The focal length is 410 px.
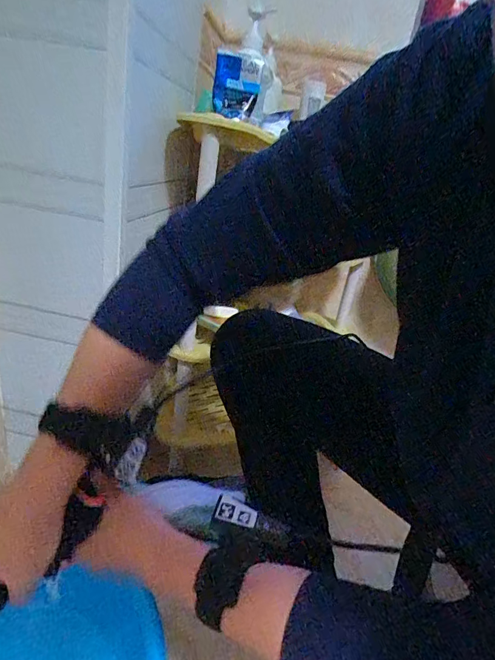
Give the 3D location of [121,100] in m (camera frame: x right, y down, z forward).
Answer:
(-0.180, -0.327, 0.582)

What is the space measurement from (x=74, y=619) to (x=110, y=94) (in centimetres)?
71.3

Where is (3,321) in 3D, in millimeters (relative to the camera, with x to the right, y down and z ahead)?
(-378, -14, 634)

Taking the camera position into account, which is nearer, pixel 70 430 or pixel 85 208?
pixel 70 430

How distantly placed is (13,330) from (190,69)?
53.7 centimetres

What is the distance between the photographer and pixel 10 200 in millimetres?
572

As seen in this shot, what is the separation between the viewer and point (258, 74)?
643mm

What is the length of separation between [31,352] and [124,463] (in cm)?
38.3

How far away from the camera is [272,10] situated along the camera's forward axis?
689mm

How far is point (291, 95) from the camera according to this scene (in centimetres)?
84.8

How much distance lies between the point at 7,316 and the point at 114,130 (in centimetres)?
33.7

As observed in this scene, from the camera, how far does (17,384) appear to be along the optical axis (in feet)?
2.199

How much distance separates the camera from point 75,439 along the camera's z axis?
34.1 cm

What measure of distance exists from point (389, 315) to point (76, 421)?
0.794 meters

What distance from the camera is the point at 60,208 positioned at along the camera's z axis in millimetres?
566

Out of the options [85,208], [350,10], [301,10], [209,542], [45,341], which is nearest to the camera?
[209,542]

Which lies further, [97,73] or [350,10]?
[350,10]

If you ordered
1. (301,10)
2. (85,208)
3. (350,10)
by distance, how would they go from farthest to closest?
(350,10) → (301,10) → (85,208)

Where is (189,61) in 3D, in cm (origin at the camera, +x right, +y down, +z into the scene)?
(-9.9, -45.9, 69.8)

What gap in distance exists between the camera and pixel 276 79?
0.803 metres

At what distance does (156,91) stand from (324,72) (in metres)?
0.426

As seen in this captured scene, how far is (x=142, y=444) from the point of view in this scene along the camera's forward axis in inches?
14.38
